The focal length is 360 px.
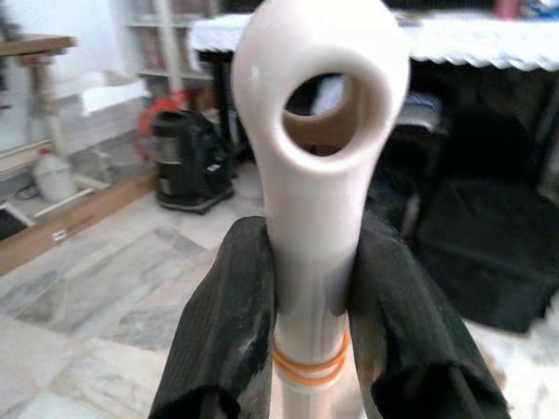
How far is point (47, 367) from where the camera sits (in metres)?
0.895

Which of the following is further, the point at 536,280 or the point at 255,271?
the point at 536,280

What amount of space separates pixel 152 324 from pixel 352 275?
40.95 inches

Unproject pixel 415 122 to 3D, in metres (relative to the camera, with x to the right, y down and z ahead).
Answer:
(0.412, -0.265, 1.103)

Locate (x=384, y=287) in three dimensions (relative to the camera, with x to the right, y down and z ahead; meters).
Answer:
(0.019, 0.015, 0.065)

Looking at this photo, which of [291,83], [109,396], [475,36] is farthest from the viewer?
[475,36]

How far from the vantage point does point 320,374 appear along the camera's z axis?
106 mm

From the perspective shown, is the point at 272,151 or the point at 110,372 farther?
the point at 110,372

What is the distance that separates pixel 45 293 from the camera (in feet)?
3.594

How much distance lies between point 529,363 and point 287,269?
3.608 feet

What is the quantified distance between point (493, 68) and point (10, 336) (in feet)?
5.132

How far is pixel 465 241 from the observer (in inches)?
37.22

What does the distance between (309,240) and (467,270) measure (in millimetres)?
985

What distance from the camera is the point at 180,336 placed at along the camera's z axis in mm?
62

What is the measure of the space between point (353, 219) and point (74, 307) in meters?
1.198

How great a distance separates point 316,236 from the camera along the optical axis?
2.81 inches

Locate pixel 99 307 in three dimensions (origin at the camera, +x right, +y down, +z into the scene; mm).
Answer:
(-543, 296, 1046)

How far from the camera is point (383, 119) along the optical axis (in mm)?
61

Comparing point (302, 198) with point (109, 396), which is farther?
point (109, 396)

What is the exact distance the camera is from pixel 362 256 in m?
0.077

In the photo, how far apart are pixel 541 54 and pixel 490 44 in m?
0.135

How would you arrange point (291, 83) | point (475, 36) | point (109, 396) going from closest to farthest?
point (291, 83) < point (109, 396) < point (475, 36)

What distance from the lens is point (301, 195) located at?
66mm
